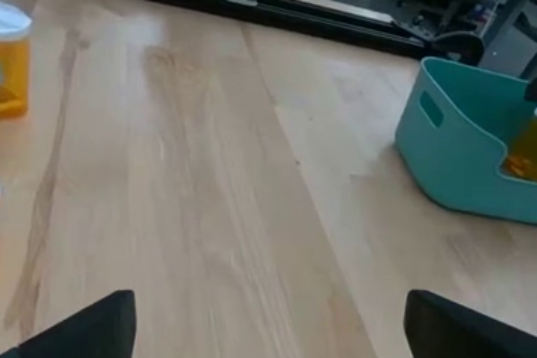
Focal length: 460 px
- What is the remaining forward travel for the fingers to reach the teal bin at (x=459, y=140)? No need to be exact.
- around 10 inches
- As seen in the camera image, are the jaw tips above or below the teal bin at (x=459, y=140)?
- below
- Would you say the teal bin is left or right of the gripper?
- right
